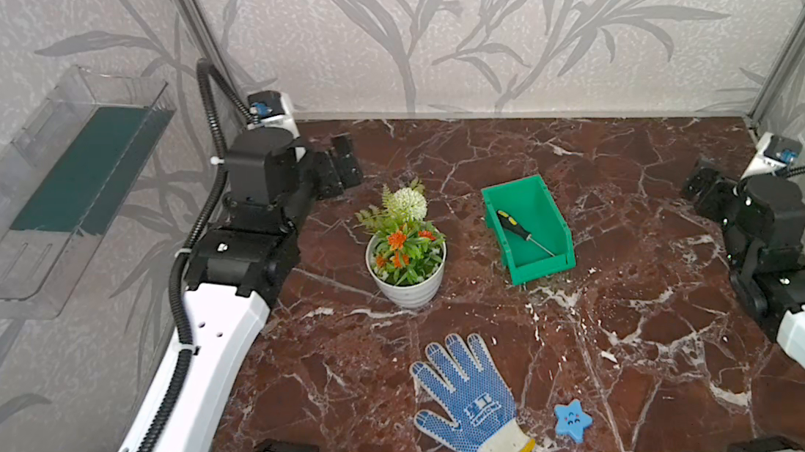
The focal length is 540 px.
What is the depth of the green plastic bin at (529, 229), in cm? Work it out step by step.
Endpoints: (505, 182), (553, 276)
True size ≈ 20.0 cm
Apparent size = sqrt((553 - 505)^2 + (276 - 182)^2) = 106 px
Distance = focal length * true size / apparent size = 540 * 20.0 / 106 = 101.9 cm
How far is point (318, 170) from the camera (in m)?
0.65
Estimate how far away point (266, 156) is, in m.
0.51
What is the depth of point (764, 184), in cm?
61.4
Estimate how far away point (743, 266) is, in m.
0.62
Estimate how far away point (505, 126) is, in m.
1.23
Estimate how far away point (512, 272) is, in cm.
93.5
